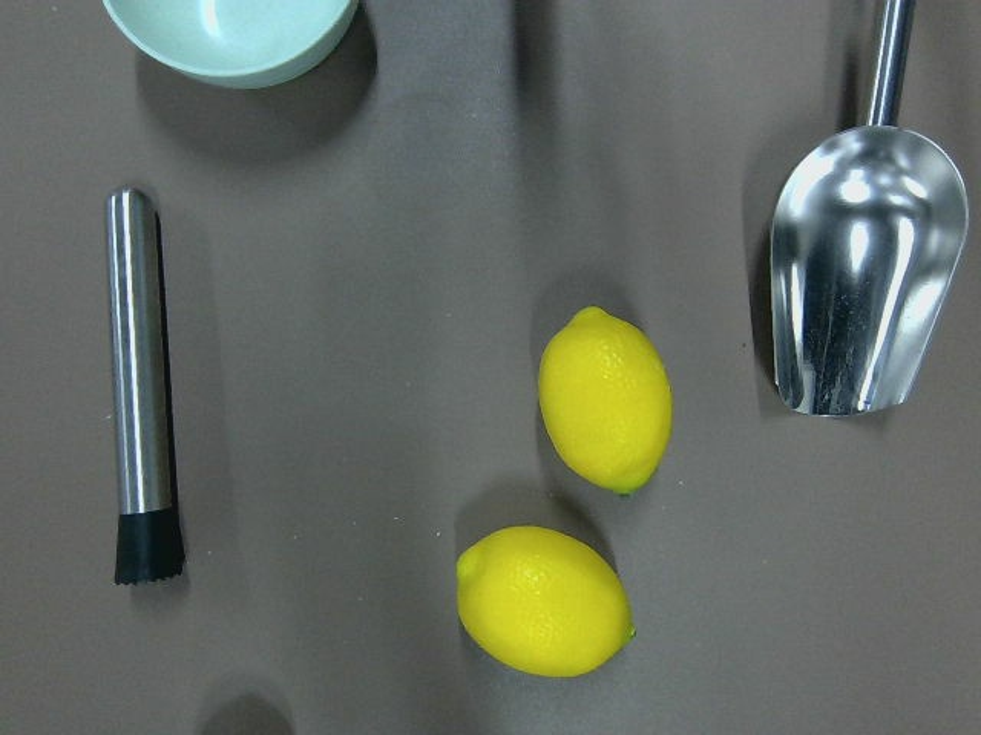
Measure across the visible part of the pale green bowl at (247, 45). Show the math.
Actual size: about 9.6 cm
Opposite edges: (134, 44), (336, 44)
Size in pixels = 336 - 134 = 202 px
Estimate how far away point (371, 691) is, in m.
0.377
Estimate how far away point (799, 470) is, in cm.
38.5
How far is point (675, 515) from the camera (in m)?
0.383
